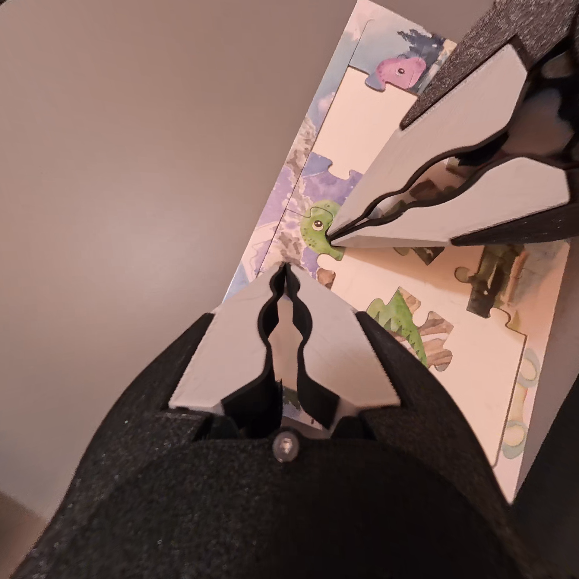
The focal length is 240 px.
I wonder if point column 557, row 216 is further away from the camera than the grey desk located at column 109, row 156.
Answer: no
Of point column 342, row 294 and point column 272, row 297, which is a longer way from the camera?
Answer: Point column 342, row 294, by depth.
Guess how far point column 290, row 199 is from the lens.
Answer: It's roughly 163 millimeters from the lens.
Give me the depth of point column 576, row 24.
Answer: It's about 77 millimeters away.
